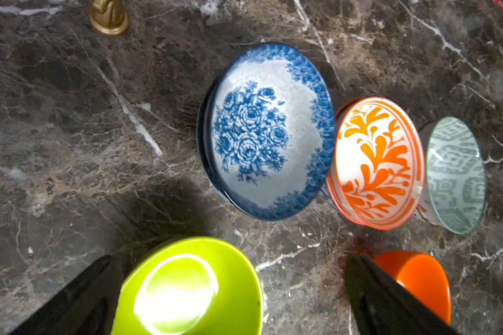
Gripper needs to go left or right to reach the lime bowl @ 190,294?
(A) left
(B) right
A
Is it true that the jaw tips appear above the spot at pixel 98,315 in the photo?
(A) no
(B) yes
B
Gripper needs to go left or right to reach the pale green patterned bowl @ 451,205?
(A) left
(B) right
B
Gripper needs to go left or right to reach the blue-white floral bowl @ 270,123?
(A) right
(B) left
A
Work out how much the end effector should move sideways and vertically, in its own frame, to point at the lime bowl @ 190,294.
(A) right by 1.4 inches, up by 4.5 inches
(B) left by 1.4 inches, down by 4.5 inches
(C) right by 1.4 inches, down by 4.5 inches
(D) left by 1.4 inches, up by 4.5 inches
B
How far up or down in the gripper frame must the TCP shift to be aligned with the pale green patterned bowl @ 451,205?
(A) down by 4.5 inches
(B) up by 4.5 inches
A
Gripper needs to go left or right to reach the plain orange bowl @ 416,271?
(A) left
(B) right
B
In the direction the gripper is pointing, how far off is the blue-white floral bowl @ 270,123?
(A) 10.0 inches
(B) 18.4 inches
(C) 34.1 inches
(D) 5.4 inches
D
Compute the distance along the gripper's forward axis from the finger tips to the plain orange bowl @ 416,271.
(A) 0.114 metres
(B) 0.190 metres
A
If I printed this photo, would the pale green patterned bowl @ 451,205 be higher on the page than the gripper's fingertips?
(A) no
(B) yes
B
